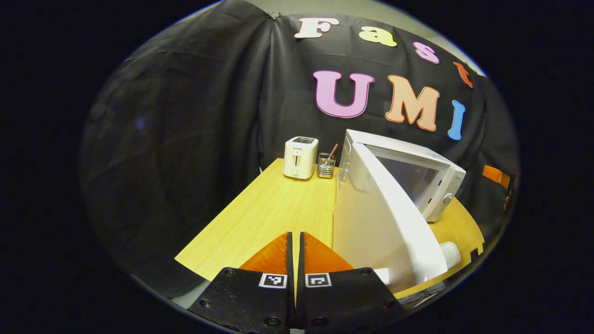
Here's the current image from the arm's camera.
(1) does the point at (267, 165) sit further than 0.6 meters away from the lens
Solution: Yes
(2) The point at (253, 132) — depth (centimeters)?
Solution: About 79.4 centimeters from the camera.
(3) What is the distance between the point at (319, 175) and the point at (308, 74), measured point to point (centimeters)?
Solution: Roughly 60.9 centimeters in a straight line.
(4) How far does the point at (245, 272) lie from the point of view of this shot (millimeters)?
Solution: Depth: 62 millimeters.
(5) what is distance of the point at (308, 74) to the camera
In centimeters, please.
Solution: Roughly 64.2 centimeters from the viewpoint.
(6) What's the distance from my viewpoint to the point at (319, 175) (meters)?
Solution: Maybe 0.641 meters.
